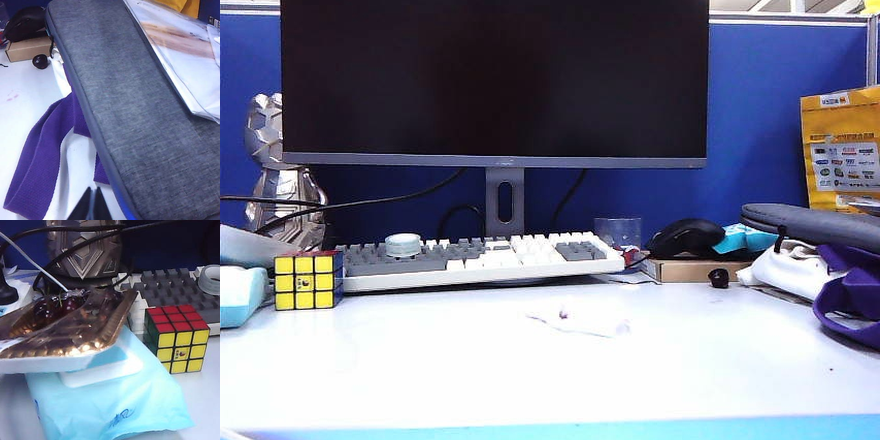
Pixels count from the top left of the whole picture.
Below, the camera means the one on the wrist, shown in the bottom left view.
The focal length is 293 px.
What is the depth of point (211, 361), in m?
0.35
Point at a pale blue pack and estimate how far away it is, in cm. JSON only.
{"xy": [107, 413], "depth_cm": 23.5}
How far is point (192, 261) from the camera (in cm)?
56.7
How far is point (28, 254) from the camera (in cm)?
55.1
